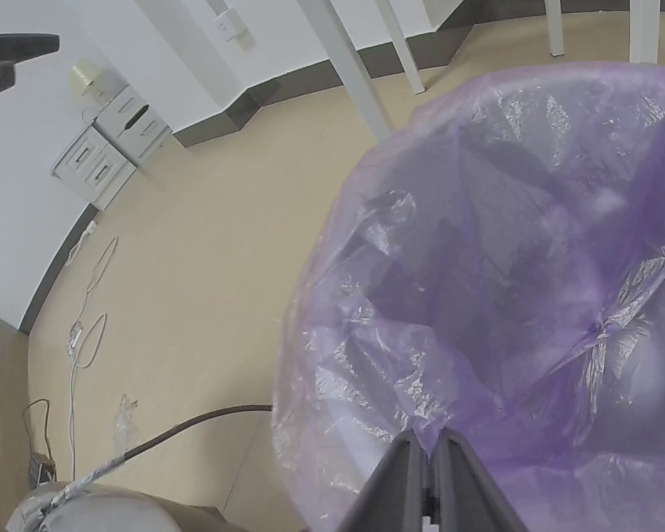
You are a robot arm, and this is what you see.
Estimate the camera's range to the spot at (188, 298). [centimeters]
72.0 centimeters
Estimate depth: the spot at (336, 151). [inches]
27.8 inches
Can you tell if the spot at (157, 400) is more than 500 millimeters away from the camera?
Yes
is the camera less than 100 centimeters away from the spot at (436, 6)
Yes
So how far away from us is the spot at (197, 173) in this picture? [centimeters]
118.5 centimeters
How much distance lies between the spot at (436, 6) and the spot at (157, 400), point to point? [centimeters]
105.4 centimeters
